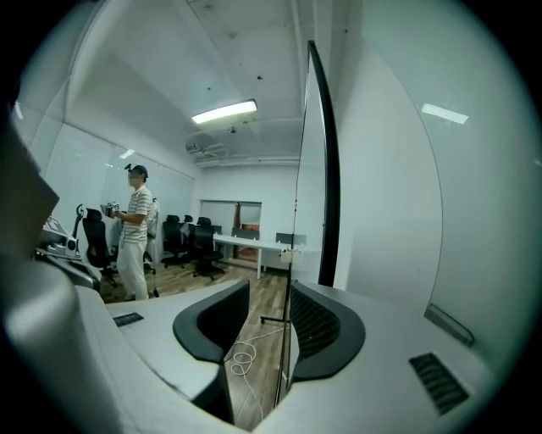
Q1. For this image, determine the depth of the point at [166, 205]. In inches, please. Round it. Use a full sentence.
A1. The point at [166, 205] has a depth from the camera of 105 in.

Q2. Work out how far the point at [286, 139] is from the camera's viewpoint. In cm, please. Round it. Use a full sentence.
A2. The camera sees the point at [286, 139] at a depth of 310 cm.

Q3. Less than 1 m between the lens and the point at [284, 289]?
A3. No.

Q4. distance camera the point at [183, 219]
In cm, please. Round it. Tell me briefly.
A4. The depth of the point at [183, 219] is 325 cm.

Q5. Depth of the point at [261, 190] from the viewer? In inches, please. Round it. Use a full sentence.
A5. The distance from the camera to the point at [261, 190] is 134 in.

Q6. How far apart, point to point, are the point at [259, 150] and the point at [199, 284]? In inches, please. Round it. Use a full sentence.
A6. The vector from the point at [259, 150] to the point at [199, 284] has a length of 151 in.

